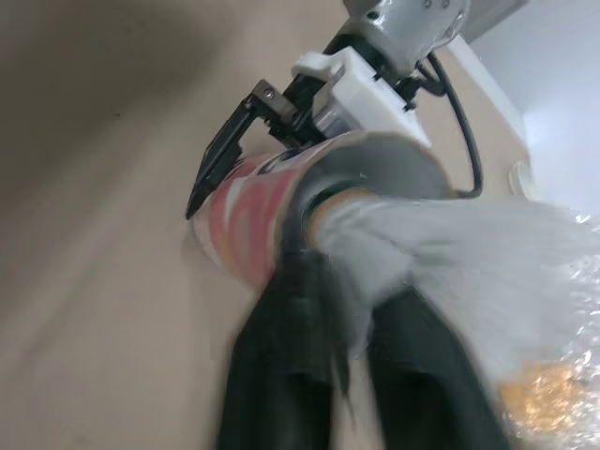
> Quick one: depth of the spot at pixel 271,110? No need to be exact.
18 cm.
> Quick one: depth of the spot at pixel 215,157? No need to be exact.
18 cm.
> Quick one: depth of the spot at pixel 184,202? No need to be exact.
23 cm.
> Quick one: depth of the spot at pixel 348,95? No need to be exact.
16 cm.
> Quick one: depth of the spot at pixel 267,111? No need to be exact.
18 cm.
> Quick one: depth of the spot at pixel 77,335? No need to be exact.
17 cm.
